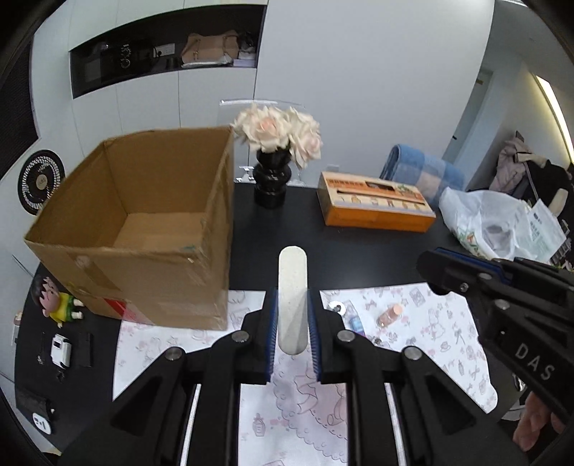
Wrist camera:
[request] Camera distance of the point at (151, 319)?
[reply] About 283 millimeters.
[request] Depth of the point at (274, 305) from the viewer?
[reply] About 106 millimeters.
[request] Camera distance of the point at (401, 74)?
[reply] About 922 millimeters.
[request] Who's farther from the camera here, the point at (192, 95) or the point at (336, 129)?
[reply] The point at (336, 129).
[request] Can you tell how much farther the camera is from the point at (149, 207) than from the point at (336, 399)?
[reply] About 162 millimeters.
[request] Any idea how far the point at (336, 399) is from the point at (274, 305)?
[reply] About 298 millimeters.
